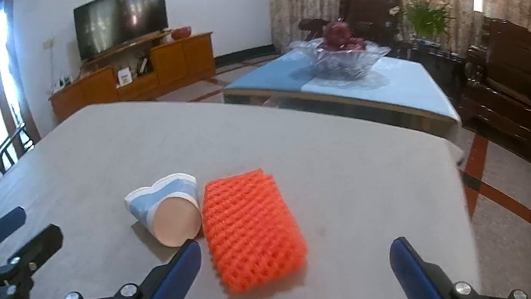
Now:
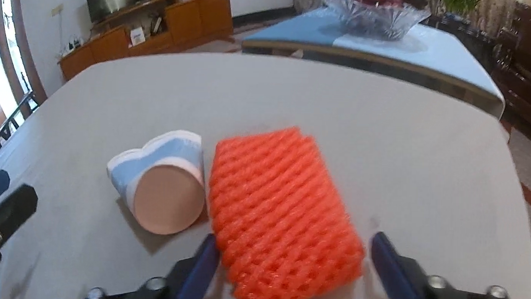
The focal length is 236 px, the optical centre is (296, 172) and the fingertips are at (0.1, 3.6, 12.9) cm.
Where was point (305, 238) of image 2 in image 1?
[264, 241]
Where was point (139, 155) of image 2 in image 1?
[151, 191]
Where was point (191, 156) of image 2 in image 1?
[190, 192]
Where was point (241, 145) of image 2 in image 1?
[222, 184]
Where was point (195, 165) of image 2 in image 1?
[194, 198]
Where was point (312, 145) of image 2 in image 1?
[272, 181]
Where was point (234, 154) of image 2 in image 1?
[217, 191]
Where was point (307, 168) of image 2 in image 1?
[267, 197]
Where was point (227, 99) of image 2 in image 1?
[211, 147]
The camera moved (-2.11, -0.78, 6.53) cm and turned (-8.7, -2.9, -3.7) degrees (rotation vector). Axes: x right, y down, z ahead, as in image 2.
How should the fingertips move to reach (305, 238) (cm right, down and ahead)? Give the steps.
Match in image 1: (264, 241)
Lens distortion: small
With the camera's turn undone = (264, 241) rotated by (8.7, 2.9, 3.7) degrees = (274, 201)
Shift in y = 201 - 238 = -37 px
Pixels from centre = 201 - 172 = 29 px
Depth = (focal length * move down - pixels from centre * move ahead) / shift = (236 * (-0.78) - 29 * 6.53) / (-37) = (-184.08 - 189.37) / (-37) = -373.45 / (-37) = 10.1 cm
Right of the camera = (x - centre x) * depth / focal length = (305 - 296) * 10.1 / 236 = 0.4 cm
Down from the camera = (y - centre y) * depth / focal length = (238 - 172) * 10.1 / 236 = 2.8 cm
Offset = (right, down, depth) - fingertips = (0.4, 2.8, 10.1) - (0.1, 3.6, 12.9) = (0.3, -0.8, -2.8) cm
Between the fingers? maybe
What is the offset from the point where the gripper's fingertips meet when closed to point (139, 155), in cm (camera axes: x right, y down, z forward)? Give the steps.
Match in image 1: (151, 191)
Lens distortion: too large to triangulate
Depth ≈ 14.5 cm
Right of the camera ≈ -11.5 cm
Down from the camera ≈ -1.3 cm
Offset = (right, down, depth) - fingertips = (-11.5, -1.3, 14.5) - (0.1, 3.6, 12.9) = (-11.6, -4.9, 1.6) cm
Between the fingers? no
